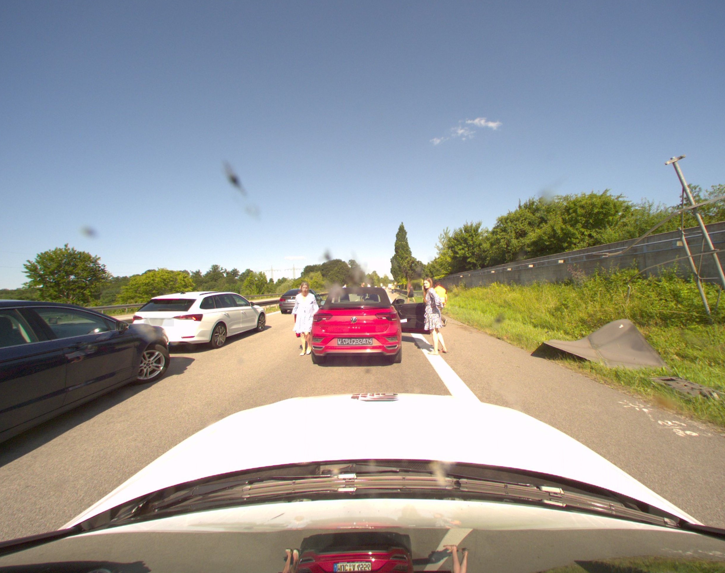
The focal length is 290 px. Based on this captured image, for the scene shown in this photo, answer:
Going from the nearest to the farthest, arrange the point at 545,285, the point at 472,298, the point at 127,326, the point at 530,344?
the point at 127,326, the point at 530,344, the point at 545,285, the point at 472,298

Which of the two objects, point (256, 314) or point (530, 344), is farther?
point (256, 314)

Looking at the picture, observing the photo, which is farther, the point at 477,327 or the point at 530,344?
the point at 477,327

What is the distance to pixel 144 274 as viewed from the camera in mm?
38925

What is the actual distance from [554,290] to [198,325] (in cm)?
1310

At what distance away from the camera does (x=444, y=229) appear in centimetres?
4133

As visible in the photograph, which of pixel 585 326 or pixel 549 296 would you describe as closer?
pixel 585 326

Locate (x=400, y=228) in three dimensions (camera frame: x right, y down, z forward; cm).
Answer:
(865, -1255, 6273)

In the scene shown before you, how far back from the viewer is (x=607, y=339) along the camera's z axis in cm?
684

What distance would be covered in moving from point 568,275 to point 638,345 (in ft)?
24.5

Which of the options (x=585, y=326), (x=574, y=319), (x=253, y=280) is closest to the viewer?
(x=585, y=326)

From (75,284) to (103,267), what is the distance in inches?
123

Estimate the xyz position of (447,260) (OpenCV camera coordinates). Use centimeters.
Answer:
(1107, -329, 3647)

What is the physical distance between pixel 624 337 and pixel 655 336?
1.76 ft

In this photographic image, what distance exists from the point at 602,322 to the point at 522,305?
4.23 meters

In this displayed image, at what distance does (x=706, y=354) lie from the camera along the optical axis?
16.8 ft

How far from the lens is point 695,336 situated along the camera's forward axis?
18.6 ft

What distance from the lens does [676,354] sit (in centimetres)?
557

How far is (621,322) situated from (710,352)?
1.79 metres

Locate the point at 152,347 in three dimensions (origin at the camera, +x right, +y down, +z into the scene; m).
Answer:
(-3.41, 0.98, 4.79)

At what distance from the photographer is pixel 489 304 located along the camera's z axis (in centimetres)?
1657

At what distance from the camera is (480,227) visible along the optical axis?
2704 centimetres

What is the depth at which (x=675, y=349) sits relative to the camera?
566 centimetres
